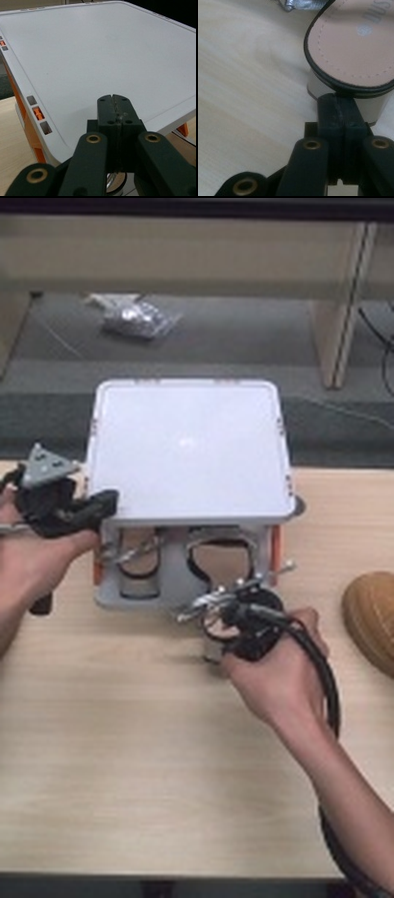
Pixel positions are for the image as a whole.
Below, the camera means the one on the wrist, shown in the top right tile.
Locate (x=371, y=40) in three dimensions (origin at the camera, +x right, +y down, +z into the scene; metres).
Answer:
(0.035, -0.026, 0.093)

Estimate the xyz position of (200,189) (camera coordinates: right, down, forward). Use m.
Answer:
(-0.071, 0.069, 0.164)

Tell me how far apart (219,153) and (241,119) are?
0.03 meters

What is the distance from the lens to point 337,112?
85mm

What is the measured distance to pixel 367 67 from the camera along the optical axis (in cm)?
8.8

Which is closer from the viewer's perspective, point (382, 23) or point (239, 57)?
point (382, 23)

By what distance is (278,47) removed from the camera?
0.583 feet

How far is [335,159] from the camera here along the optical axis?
0.08m

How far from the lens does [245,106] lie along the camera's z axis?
17.2 cm

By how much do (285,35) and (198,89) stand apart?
8.7cm

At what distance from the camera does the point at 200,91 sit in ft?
0.60

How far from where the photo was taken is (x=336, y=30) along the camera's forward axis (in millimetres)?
97

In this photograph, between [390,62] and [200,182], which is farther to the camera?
[200,182]

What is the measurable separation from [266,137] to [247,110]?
0.03 metres

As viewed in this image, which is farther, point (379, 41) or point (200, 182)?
point (200, 182)

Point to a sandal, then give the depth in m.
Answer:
[373, 34], 0.095 m

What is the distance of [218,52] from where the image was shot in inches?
7.35

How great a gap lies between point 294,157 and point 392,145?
3.3 centimetres
